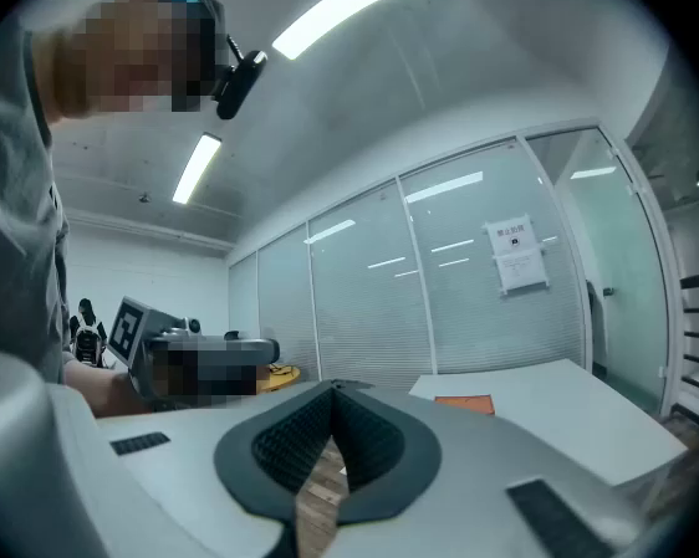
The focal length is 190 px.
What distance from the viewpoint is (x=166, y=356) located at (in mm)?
122

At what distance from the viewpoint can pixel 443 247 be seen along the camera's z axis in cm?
128.9

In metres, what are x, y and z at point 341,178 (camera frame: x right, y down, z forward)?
(-0.072, -1.079, 1.877)

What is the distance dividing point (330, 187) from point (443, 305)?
163.4 cm

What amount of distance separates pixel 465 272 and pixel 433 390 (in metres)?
0.787

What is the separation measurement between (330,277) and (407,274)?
0.742 meters

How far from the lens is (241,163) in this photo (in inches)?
94.10

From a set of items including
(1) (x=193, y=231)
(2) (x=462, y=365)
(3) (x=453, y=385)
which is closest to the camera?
(3) (x=453, y=385)

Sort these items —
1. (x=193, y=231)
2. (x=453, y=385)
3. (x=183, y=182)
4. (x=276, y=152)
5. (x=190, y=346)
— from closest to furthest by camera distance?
(x=190, y=346) → (x=453, y=385) → (x=183, y=182) → (x=276, y=152) → (x=193, y=231)

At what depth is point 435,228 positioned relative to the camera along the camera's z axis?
52.41 inches

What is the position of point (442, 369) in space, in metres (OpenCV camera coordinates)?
(0.661, 0.628, 1.178)

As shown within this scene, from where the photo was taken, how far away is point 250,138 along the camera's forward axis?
2.057m

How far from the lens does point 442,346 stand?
1.207 m

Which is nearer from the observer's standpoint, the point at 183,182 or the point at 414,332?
the point at 414,332

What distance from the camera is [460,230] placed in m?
1.234

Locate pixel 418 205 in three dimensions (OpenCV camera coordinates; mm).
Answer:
(555, -585, 1421)

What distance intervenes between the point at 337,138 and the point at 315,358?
2.549 m

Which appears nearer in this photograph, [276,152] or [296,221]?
[296,221]

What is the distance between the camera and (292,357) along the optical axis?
1955mm

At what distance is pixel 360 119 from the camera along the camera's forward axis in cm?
184.2

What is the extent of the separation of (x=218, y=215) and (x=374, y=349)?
3.702 m

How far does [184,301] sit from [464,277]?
3.873 m

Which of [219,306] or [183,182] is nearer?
[183,182]
